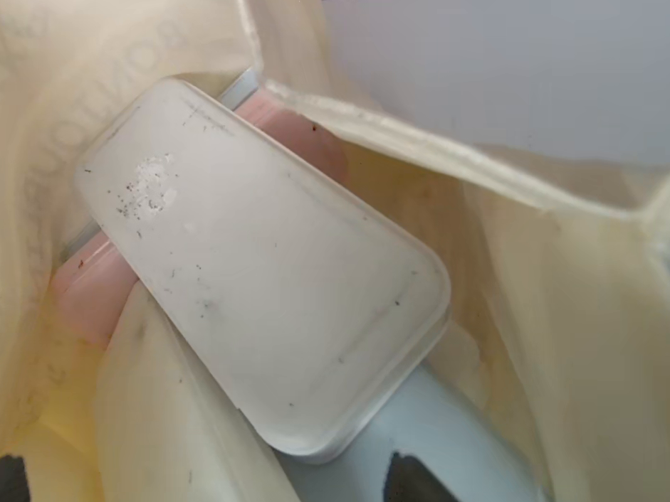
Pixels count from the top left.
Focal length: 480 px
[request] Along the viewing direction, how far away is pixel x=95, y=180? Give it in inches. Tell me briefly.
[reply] Seen from the camera, pixel x=95, y=180 lies at a depth of 9.1 inches.
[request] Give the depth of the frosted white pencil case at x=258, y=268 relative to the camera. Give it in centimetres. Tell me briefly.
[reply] The range from the camera to the frosted white pencil case at x=258, y=268 is 20.1 centimetres.
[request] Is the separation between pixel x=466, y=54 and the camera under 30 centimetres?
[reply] no
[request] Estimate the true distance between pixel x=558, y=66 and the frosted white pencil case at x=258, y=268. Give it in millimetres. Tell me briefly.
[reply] The straight-line distance between pixel x=558, y=66 and the frosted white pencil case at x=258, y=268 is 316 millimetres.
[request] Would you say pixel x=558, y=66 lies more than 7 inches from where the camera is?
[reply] yes
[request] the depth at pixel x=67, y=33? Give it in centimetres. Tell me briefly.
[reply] In camera coordinates, pixel x=67, y=33 has a depth of 19.4 centimetres.
